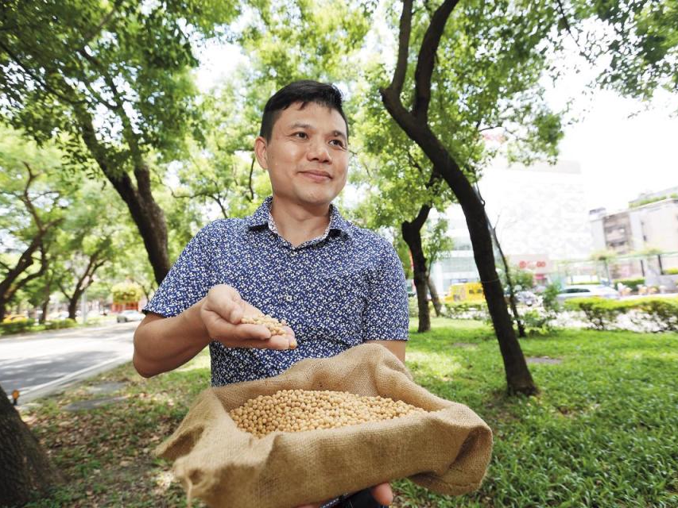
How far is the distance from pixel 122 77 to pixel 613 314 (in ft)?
51.7

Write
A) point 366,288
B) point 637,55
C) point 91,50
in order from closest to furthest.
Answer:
point 366,288 < point 637,55 < point 91,50

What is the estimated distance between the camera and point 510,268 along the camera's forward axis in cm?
1452

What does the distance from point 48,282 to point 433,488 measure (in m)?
38.6

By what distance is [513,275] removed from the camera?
557 inches

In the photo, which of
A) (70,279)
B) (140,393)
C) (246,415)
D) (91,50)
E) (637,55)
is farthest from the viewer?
(70,279)

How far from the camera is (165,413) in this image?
6970 mm

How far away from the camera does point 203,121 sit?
24.8 ft

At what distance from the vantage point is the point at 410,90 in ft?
36.0

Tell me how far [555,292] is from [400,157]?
6947 mm

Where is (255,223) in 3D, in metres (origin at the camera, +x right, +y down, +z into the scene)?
(-0.36, -0.13, 1.75)

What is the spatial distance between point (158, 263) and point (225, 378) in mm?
6734

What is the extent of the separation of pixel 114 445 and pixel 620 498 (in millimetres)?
5977

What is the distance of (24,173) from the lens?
2147cm

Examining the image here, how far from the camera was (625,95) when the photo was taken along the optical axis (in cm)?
669

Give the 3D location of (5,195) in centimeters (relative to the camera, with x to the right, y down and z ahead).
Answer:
(-1768, -311, 2209)

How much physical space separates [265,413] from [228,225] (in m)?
0.82

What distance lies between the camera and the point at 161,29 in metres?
5.91

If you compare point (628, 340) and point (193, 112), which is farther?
point (628, 340)

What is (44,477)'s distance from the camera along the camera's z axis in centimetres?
427

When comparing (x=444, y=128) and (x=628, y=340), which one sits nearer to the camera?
(x=444, y=128)

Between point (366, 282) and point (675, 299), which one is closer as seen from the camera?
point (366, 282)

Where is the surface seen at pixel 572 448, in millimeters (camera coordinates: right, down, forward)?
(2632, 2186, 4419)
